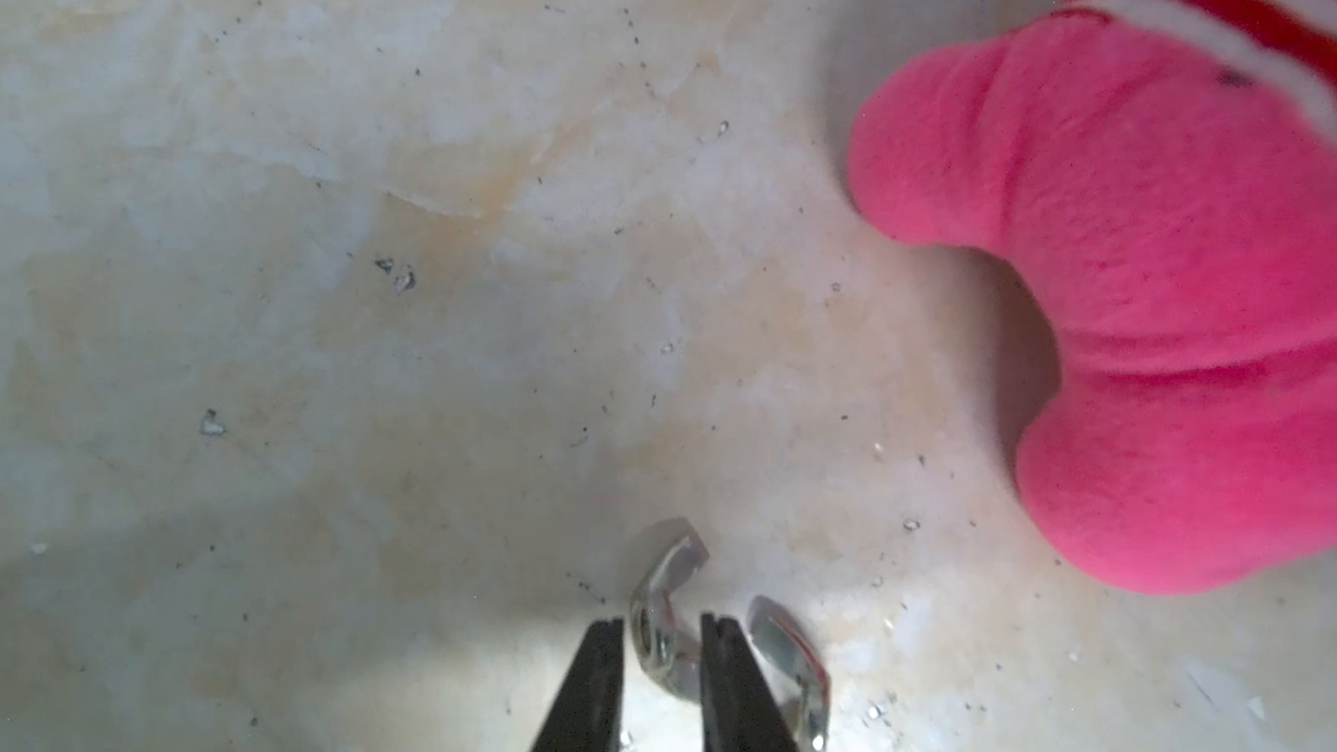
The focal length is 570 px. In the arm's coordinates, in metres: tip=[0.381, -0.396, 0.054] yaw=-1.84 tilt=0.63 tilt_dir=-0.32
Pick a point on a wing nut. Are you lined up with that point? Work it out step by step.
Wing nut: at (664, 632)
Spot straight below the gripper: (674, 587)
Offset right in the picture ≈ -0.003 m
Offset up in the picture ≈ -0.009 m
Picture right, in the arm's axes = (cos(yaw), sin(yaw)) = (cos(-1.84), sin(-1.84)) = (-0.266, -0.964)
Picture up, in the arm's axes = (-sin(yaw), cos(yaw)) = (0.964, -0.266)
Move = offset right × picture right + offset up × picture up = -0.003 × (-0.266, -0.964) + (-0.009) × (0.964, -0.266) = (-0.008, 0.005) m
Target = tip + move = (0.381, -0.396) + (-0.008, 0.005) = (0.373, -0.391) m
Length of the move = √((-0.008)² + 0.005²) = 0.009 m
Lined up (within 0.02 m)? 0.009 < 0.02, so yes
